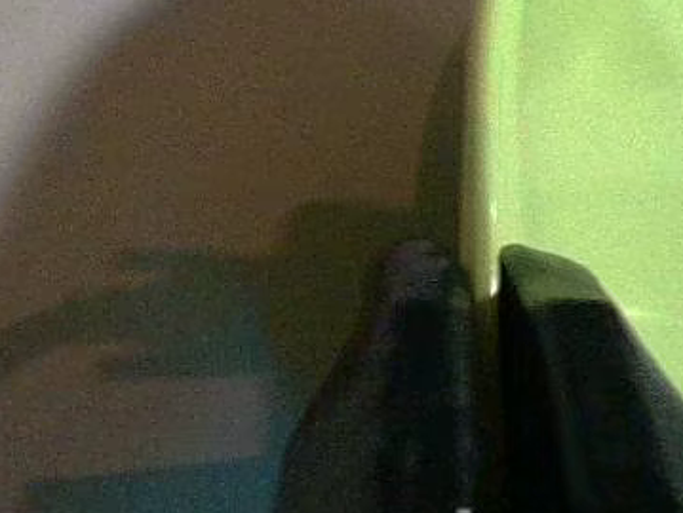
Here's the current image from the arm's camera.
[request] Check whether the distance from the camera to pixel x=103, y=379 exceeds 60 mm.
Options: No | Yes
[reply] Yes
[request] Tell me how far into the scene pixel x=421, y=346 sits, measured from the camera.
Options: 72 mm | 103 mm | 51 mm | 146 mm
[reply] 72 mm
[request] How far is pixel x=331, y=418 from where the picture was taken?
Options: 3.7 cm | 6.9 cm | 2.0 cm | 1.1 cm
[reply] 6.9 cm
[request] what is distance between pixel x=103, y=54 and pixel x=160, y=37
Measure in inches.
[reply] 0.4 in.
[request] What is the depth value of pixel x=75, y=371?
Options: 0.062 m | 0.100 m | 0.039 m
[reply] 0.100 m
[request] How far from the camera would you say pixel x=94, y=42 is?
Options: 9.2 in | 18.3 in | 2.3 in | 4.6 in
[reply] 4.6 in
